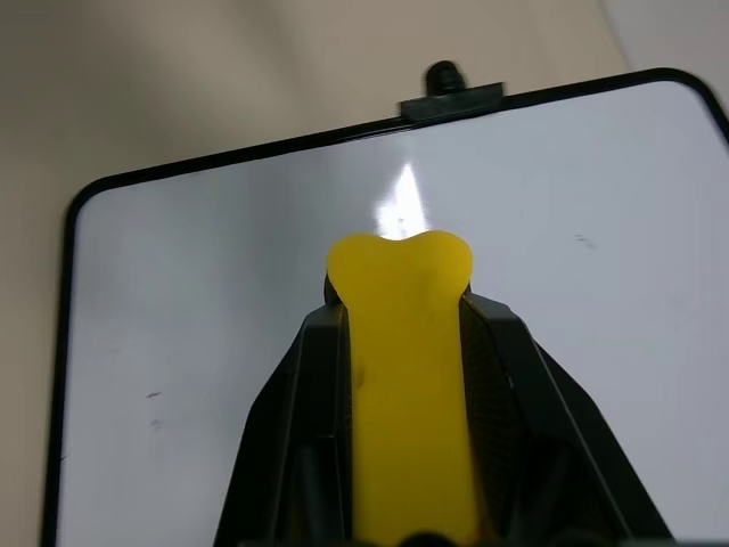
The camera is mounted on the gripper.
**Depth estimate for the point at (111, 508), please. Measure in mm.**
That's 110 mm.

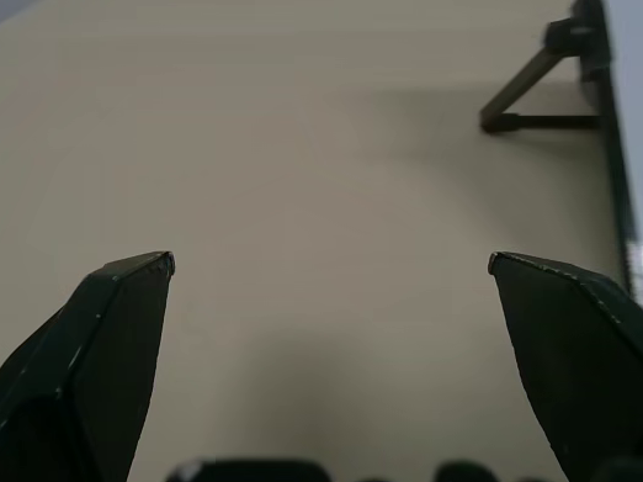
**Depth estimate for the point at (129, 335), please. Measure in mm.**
That's 75 mm.

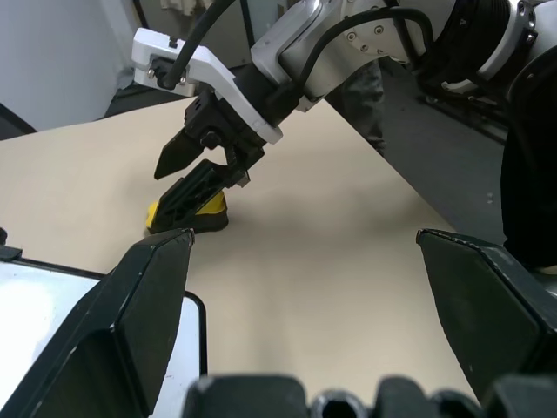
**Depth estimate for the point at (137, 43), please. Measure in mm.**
That's 216 mm.

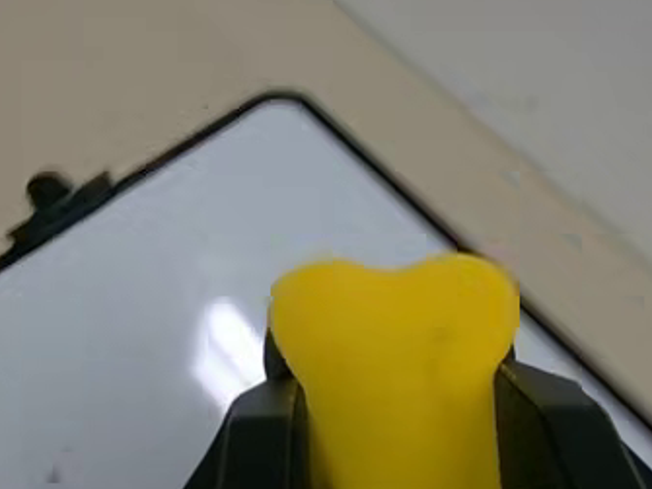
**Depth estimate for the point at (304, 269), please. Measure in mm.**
That's 109 mm.

